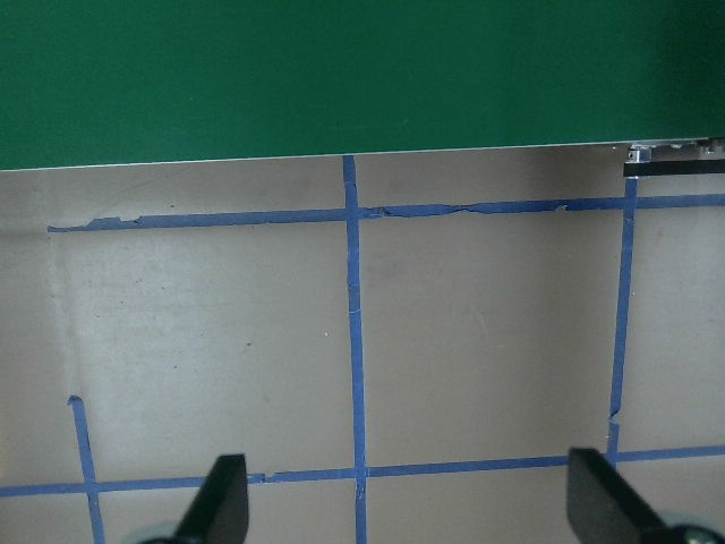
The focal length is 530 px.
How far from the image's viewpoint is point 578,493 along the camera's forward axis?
0.138m

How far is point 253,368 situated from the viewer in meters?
0.462

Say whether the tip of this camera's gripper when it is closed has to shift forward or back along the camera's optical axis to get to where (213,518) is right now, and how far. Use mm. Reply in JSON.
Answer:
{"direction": "back", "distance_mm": 46}

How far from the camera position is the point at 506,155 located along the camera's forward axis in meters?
0.435

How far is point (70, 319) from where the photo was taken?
44.6 cm

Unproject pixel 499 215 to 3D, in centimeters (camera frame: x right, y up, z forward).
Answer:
(11.3, 4.7, 44.5)

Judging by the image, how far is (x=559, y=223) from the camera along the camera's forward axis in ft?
1.472

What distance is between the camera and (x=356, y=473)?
0.486 m

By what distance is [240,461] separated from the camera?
14.1cm

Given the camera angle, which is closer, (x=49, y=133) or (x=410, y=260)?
(x=49, y=133)

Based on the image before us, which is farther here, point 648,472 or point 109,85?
point 648,472

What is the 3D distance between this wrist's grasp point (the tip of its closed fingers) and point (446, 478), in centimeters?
36.4

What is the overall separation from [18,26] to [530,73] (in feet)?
1.101

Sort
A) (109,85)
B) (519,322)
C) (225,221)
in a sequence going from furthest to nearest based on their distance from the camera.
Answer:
1. (519,322)
2. (225,221)
3. (109,85)

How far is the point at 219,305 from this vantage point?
45.0 centimetres

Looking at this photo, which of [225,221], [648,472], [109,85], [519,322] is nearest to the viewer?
[109,85]

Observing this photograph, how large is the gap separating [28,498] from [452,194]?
468mm

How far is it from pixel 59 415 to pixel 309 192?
0.296m

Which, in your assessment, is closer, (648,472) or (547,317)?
(547,317)

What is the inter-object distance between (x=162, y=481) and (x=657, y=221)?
49.6 centimetres

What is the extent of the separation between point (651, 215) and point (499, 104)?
19.3 centimetres

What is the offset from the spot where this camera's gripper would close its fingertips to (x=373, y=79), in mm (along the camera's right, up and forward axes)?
(-6, 185, 190)

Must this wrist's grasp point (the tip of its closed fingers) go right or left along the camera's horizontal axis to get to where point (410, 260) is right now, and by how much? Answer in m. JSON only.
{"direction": "right", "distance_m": 0.027}

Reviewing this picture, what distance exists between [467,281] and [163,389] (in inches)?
11.08

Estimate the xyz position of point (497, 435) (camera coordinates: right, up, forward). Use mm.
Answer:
(122, -151, 485)

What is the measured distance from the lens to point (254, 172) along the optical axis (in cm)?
42.9

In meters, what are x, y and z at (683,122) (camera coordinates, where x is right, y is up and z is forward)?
(0.221, 0.103, 0.364)
